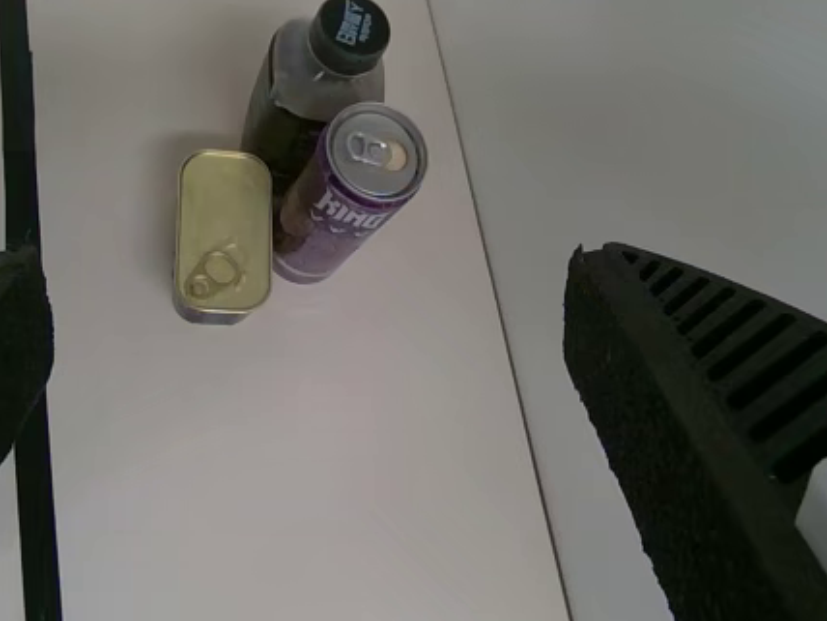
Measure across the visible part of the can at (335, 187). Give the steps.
Physical size ≈ 5.0 cm
Edges: (310, 162), (377, 229)
Size in pixels = √((377 - 310)² + (229 - 162)²) = 95 px
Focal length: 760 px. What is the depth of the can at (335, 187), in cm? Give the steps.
Distance from the camera = focal length × physical size / size in pixels = 760 × 5.0 / 95 = 40.0 cm
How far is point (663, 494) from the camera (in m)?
0.08
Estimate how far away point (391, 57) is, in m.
0.59
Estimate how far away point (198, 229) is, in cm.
44.8
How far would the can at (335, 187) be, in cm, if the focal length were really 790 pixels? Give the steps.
Distance from the camera = focal length × physical size / size in pixels = 790 × 5.0 / 95 = 41.6 cm
